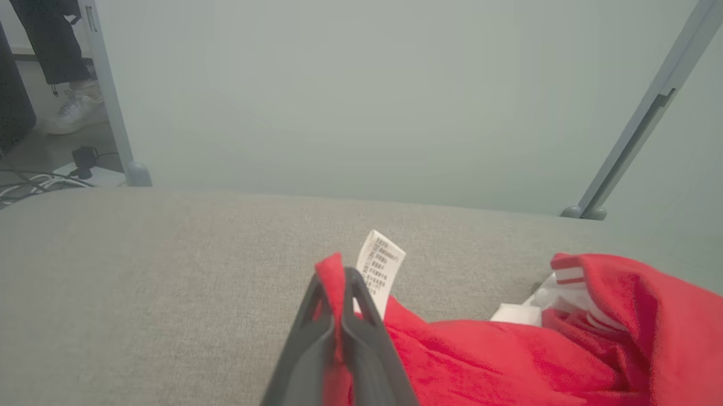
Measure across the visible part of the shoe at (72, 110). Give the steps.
Actual size: about 15.3 cm
Edges: (66, 91), (78, 130)
Size in the image = sqrt((78 - 66)^2 + (130 - 91)^2) = 41 px
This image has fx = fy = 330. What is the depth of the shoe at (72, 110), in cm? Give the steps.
Distance from the camera = focal length * actual size / size in the image = 330 * 15.3 / 41 = 123.1 cm
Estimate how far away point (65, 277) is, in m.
0.244
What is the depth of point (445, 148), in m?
0.648
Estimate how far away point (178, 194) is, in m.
0.358
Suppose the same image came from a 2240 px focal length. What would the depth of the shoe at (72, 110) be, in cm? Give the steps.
Distance from the camera = focal length * actual size / size in the image = 2240 * 15.3 / 41 = 835.9 cm
